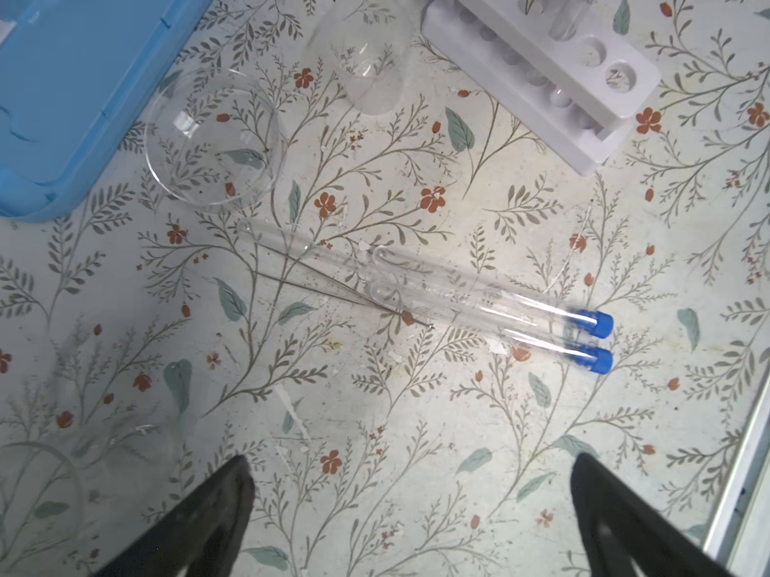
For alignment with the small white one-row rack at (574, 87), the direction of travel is right.
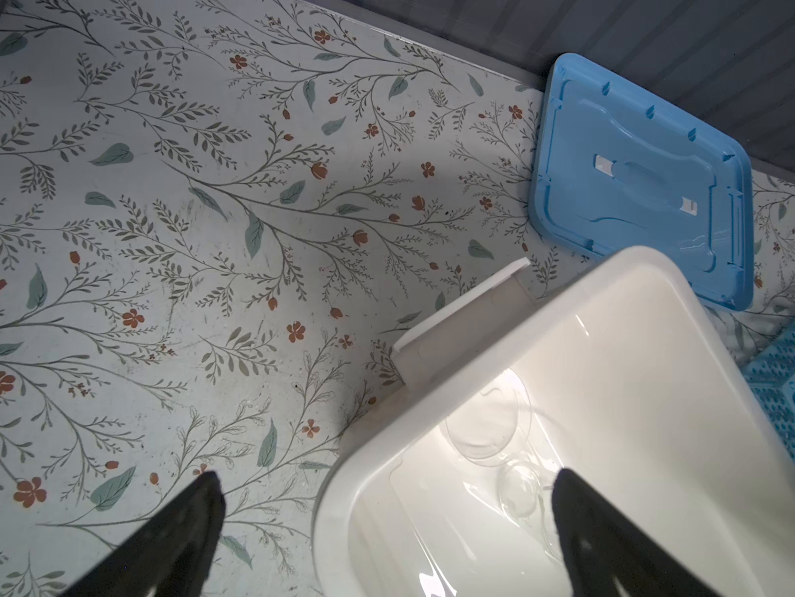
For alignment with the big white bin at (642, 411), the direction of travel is right.
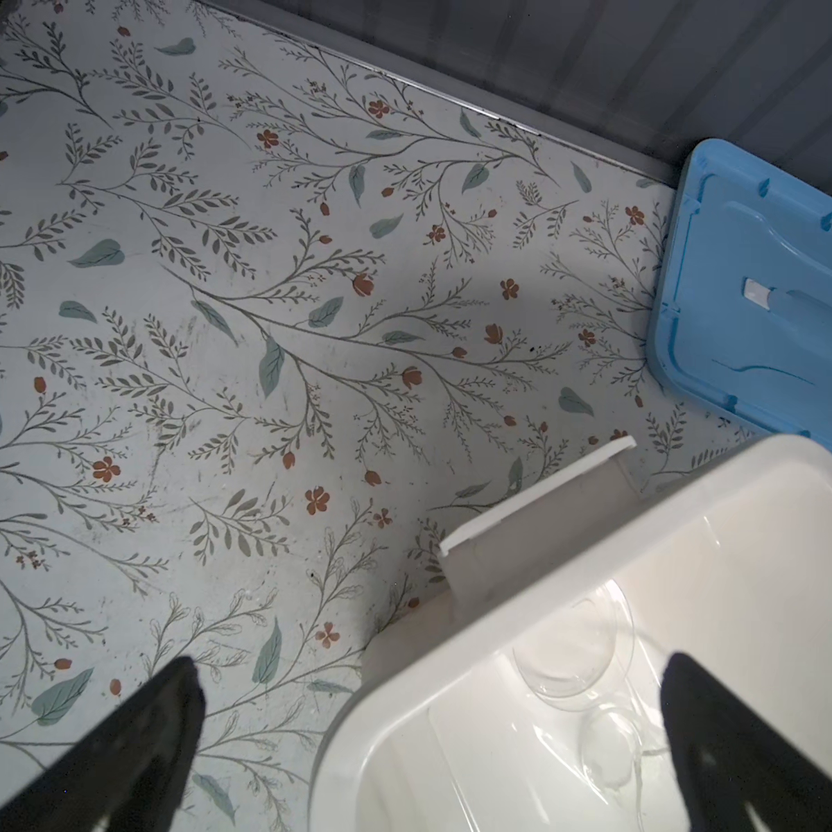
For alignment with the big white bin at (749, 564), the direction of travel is right.
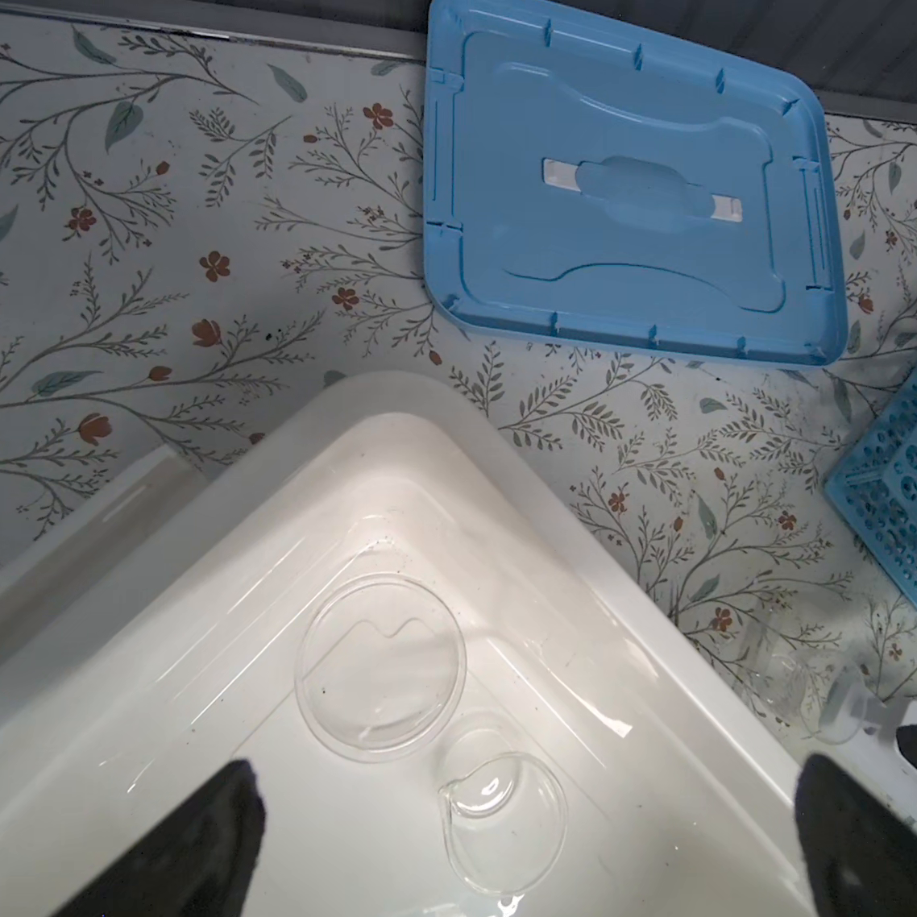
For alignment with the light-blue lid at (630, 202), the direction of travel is right.
